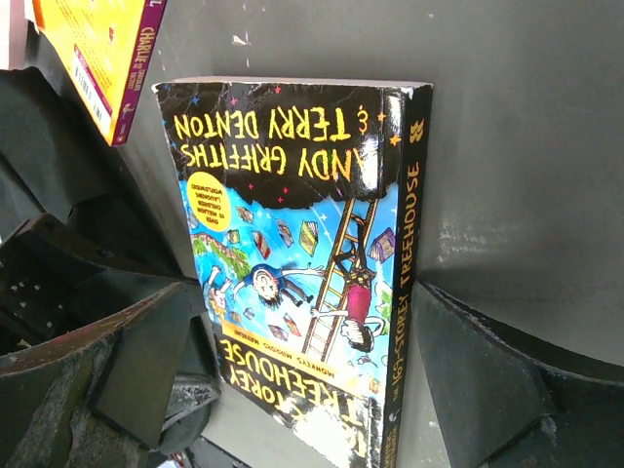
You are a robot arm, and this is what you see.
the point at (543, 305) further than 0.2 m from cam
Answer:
no
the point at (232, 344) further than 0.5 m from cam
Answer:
no
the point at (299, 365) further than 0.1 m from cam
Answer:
yes
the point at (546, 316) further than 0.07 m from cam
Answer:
yes
